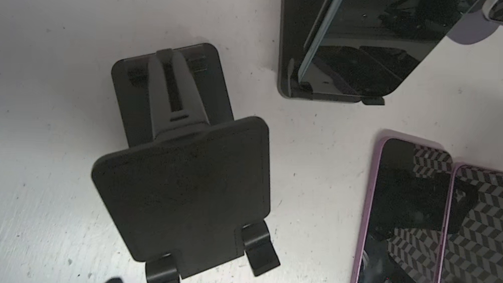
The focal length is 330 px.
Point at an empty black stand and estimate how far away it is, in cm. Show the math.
Position in the image: (184, 185)
Edge pixels: (103, 203), (269, 134)
Size in the image = sqrt((269 - 103)**2 + (203 - 134)**2) = 180 px
True size ~ 7.1 cm
Depth = focal length * true size / size in the image = 330 * 7.1 / 180 = 13.0 cm
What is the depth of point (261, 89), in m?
0.255
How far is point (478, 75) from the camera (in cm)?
31.4
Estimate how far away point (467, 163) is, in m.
0.306
